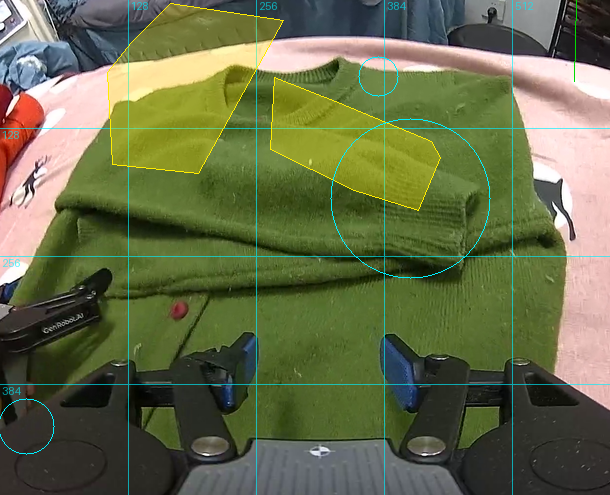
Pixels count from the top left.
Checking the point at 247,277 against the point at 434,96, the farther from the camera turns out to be the point at 434,96.
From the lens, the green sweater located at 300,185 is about 0.242 m away.
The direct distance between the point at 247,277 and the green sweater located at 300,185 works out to 0.071 m.
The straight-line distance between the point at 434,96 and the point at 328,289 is 0.188 m.
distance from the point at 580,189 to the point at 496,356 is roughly 0.163 m
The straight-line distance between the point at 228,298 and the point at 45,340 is 0.141 m.
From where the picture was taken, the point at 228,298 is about 0.246 m away.
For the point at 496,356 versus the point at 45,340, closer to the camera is the point at 496,356.
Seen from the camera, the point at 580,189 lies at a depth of 0.226 m.
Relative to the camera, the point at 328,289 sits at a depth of 0.229 m.
